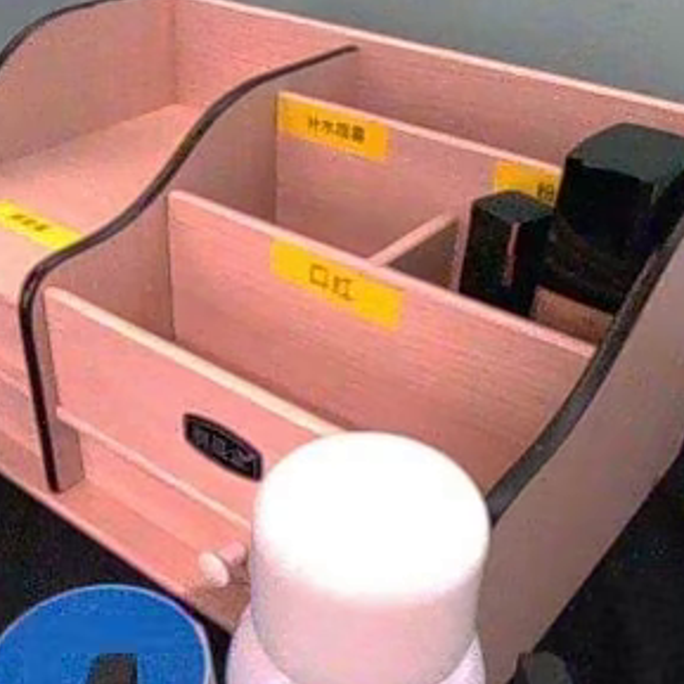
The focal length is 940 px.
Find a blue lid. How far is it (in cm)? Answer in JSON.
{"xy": [34, 673], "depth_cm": 22.0}
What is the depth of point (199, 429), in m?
0.27
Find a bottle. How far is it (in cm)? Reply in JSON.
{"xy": [353, 666], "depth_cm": 13.4}
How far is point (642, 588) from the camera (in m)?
0.32
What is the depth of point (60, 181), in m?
0.38
